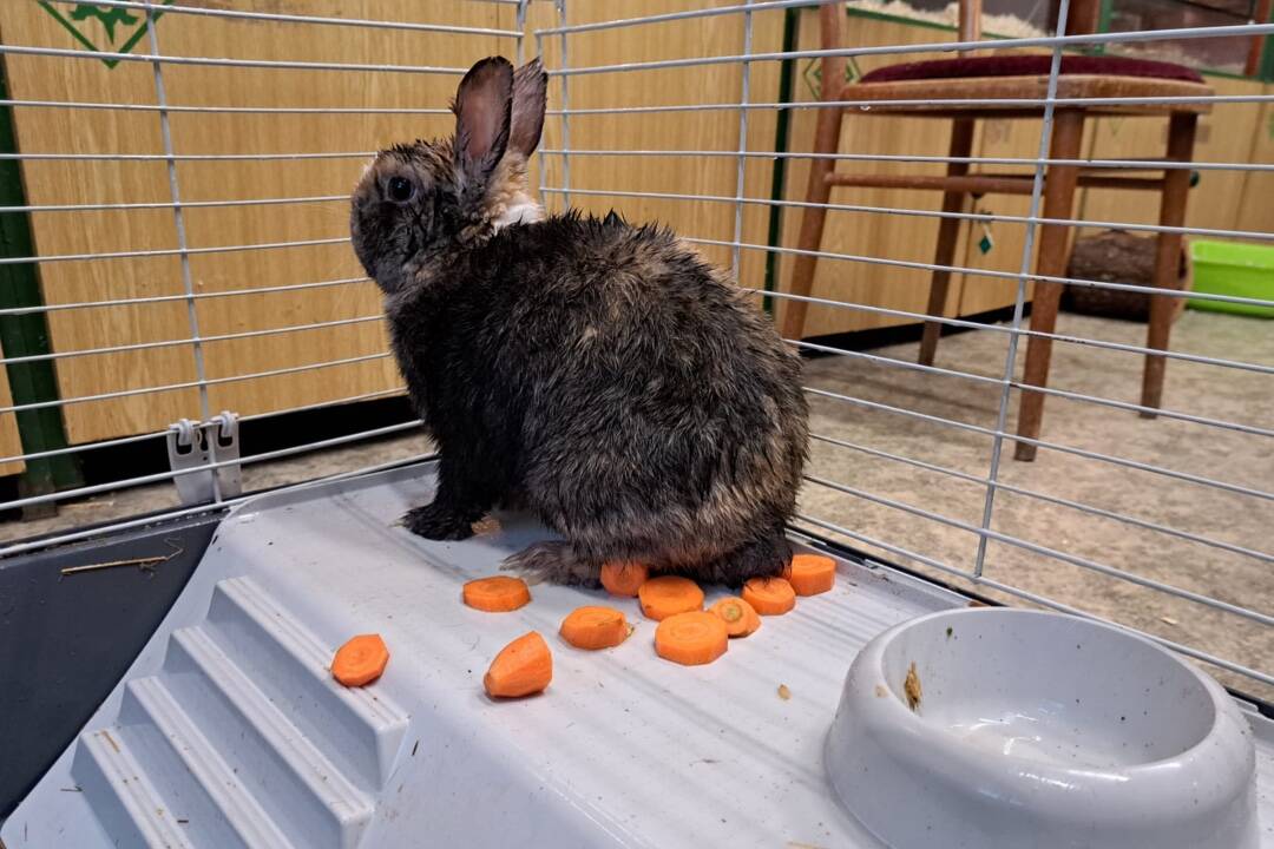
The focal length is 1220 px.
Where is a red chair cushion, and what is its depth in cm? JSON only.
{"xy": [1030, 68], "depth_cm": 131.3}
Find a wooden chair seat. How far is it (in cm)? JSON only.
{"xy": [1022, 92], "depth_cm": 123.7}
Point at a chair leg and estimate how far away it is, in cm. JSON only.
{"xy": [1050, 268], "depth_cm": 132.4}
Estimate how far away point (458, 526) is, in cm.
97.6
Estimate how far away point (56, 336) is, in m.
1.152
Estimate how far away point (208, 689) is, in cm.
87.8
